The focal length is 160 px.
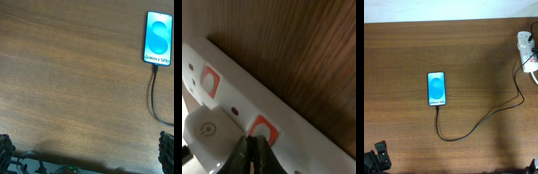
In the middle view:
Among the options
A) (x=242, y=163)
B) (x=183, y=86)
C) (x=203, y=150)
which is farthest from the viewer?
(x=183, y=86)

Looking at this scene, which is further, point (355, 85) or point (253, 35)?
point (253, 35)

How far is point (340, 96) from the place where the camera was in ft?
0.255

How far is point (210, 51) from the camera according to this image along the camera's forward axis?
118 mm

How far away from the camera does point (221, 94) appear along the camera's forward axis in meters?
0.109

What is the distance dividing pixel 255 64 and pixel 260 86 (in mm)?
15

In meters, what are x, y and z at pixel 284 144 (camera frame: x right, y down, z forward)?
(0.008, 0.032, 0.090)

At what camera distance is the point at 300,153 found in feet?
0.282

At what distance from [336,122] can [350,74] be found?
0.096 ft

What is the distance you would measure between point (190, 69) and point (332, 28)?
0.348ft

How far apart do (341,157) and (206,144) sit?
0.074 metres

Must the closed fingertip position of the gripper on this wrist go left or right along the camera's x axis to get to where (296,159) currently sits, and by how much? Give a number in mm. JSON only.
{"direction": "right", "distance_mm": 27}

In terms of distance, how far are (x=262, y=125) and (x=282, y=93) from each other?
2.4 cm

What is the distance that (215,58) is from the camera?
0.114 m

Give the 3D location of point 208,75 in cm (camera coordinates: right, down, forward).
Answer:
(-4.5, -0.9, 11.1)

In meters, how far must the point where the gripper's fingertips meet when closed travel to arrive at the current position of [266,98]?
0.030

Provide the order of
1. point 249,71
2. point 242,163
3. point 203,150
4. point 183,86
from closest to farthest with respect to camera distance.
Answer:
point 242,163 → point 203,150 → point 249,71 → point 183,86

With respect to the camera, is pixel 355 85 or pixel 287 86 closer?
pixel 355 85

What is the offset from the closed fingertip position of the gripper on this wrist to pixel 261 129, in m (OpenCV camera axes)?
(0.007, -0.008, 0.003)

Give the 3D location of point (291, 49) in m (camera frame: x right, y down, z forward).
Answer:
(0.011, -0.019, 0.082)

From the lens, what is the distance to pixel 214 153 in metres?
0.087

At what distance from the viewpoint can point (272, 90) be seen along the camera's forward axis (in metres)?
0.108

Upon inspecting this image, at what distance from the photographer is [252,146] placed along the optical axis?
0.082m

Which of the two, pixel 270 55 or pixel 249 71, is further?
pixel 249 71

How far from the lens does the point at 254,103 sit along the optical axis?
0.096 m

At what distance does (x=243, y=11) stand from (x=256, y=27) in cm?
1.3

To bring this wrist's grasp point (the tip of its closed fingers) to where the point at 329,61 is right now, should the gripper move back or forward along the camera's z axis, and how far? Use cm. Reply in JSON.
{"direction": "back", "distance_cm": 2.1}
